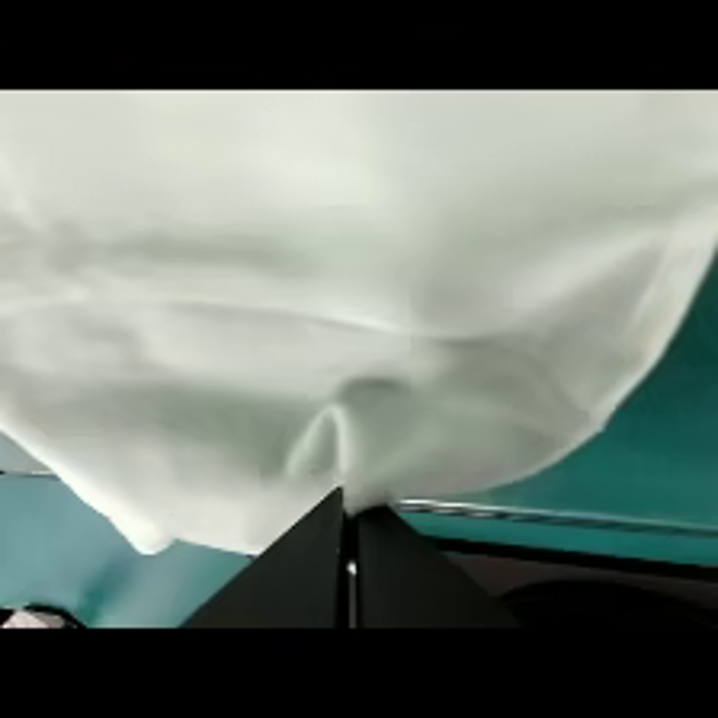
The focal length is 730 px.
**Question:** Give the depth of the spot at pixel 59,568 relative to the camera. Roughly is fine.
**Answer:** It's about 36 centimetres away.

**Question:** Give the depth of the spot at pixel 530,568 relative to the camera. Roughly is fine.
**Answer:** It's about 23 centimetres away.

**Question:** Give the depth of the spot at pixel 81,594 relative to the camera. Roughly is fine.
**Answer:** It's about 38 centimetres away.

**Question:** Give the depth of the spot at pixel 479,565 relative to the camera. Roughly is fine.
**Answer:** It's about 23 centimetres away.

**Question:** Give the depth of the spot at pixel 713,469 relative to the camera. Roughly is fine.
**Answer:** It's about 17 centimetres away.

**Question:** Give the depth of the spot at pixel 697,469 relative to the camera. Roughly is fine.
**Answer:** It's about 17 centimetres away.

